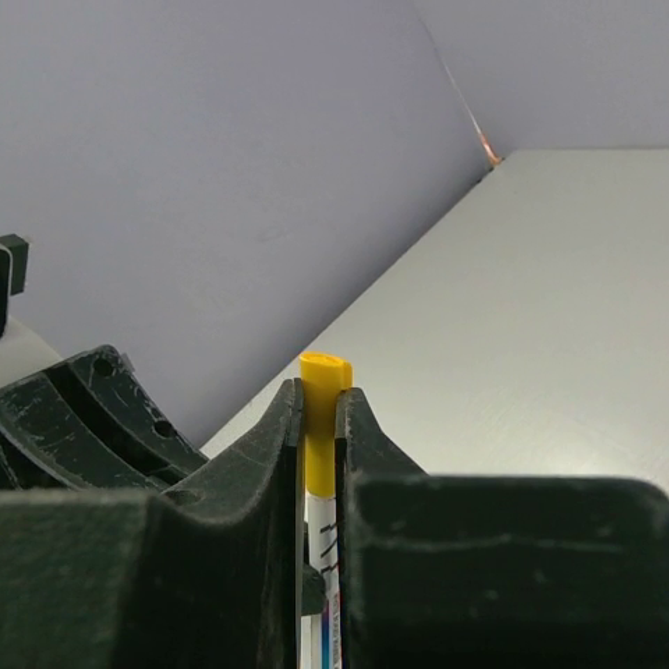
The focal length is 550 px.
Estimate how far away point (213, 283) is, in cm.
74.7
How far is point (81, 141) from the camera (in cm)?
62.6
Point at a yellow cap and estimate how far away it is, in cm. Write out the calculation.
Pixel: (326, 375)
Opposite edges: (326, 354), (326, 496)
Span in pixels = 496 − 354 = 142 px
Real span ≈ 4.0 cm
Depth = focal length × real span / span in pixels = 550 × 4.0 / 142 = 15.5 cm
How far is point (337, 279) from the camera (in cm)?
83.8
